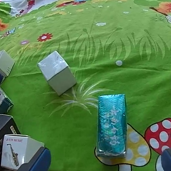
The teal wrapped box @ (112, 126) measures 3.1 cm across.
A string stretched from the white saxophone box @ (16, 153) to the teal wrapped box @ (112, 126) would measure 11.2 cm.
